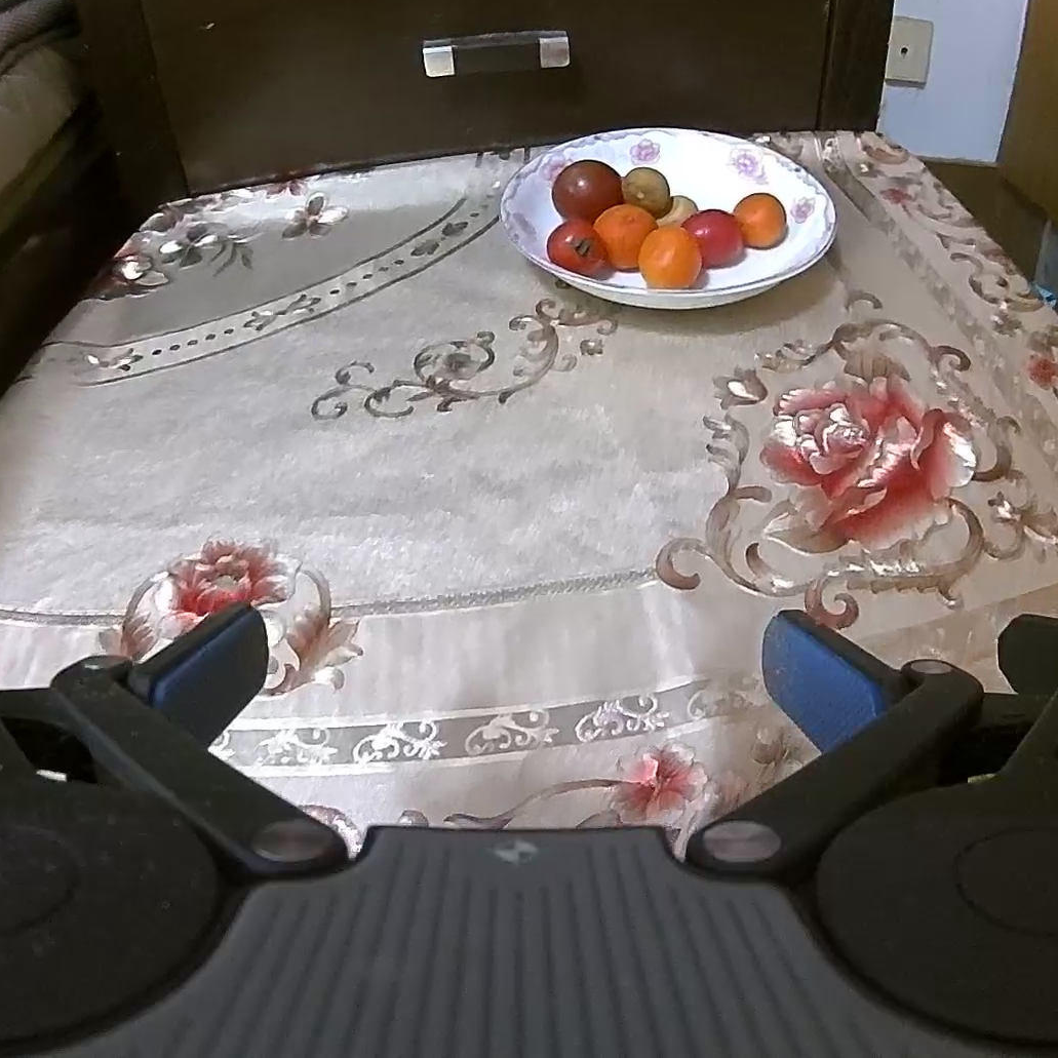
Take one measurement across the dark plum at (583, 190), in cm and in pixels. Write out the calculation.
True size ≈ 3.8 cm
Edge pixels: (555, 209), (615, 171)
Size in the image = √((615 - 555)² + (209 - 171)²) = 71 px
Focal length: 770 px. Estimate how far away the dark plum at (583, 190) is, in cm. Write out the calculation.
Distance from the camera = focal length × true size / size in the image = 770 × 3.8 / 71 = 41.2 cm
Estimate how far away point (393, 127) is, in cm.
46.5
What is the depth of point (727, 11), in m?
0.418
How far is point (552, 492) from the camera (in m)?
0.297
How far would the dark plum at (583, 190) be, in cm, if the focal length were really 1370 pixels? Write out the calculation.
Distance from the camera = focal length × true size / size in the image = 1370 × 3.8 / 71 = 73.3 cm
